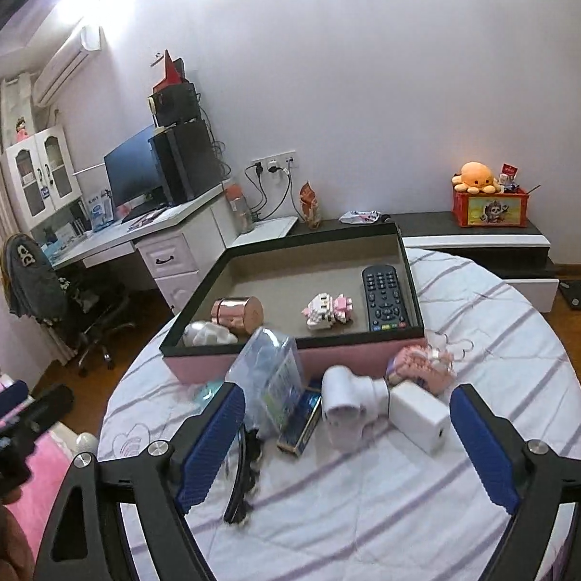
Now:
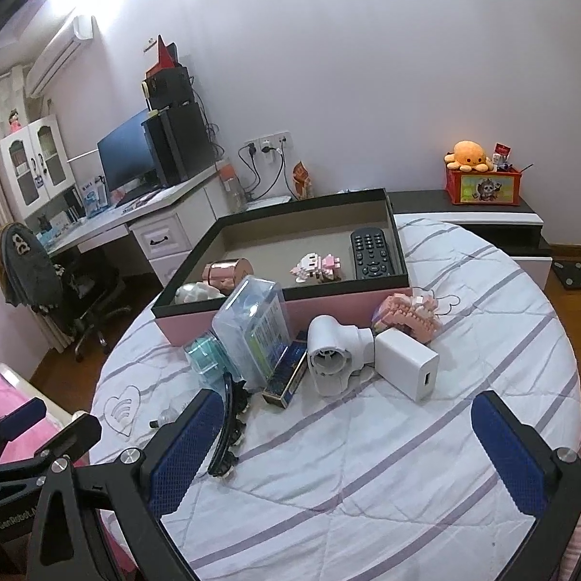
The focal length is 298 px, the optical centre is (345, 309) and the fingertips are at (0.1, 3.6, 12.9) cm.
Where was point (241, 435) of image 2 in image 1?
[255, 483]
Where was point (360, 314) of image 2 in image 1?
[375, 364]
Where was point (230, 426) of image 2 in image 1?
[244, 473]
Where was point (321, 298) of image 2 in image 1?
[335, 348]
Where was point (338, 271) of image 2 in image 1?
[350, 313]
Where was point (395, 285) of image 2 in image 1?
[410, 336]
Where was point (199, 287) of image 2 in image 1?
[208, 328]
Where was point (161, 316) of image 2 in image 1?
[169, 356]
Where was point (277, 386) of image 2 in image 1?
[291, 437]
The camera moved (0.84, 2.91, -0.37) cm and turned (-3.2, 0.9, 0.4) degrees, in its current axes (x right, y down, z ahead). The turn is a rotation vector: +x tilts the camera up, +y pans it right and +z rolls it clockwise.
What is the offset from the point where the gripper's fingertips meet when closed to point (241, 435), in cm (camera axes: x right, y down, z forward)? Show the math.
Match in image 1: (255, 483)
Lens distortion: too large to triangulate
Estimated depth ~ 21.4 cm
Right of the camera ~ -8.4 cm
Down from the camera ~ 10.1 cm
From the fingertips = (right, down, depth) - fingertips = (-8.4, 10.1, 21.4) - (0.1, 3.6, 12.9) = (-8.5, 6.5, 8.5) cm
Is that point where the fingertips would close? no
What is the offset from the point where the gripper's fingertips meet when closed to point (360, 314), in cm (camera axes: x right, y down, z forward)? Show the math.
Match in image 1: (375, 364)
Lens distortion: small
Corrected for the turn = (375, 364) rotated by (3.2, -0.9, -0.4) degrees = (370, 347)
Parallax in y = 347 - 314 = 33 px
Pixels from centre = 347 - 309 = 38 px
Depth = (focal length * move down - pixels from centre * move ahead) / parallax = (298 * 2.91 - 38 * (-0.37)) / 33 = (867.18 - (-14.06)) / 33 = 881.24 / 33 = 26.7 cm
Right of the camera = (x - centre x) * depth / focal length = (360 - 345) * 26.7 / 298 = 1.3 cm
Down from the camera = (y - centre y) * depth / focal length = (314 - 309) * 26.7 / 298 = 0.4 cm
From the fingertips = (right, down, depth) - fingertips = (1.3, 0.4, 26.7) - (0.1, 3.6, 12.9) = (1.2, -3.2, 13.8) cm
Is that point where the fingertips would close? no
